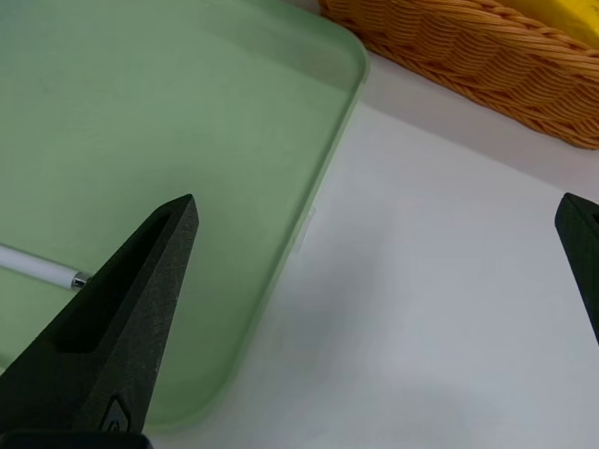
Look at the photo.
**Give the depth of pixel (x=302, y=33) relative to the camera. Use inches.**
Depth: 12.6 inches.

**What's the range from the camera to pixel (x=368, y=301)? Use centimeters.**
It's 25.2 centimeters away.

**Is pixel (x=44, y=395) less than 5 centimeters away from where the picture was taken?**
no

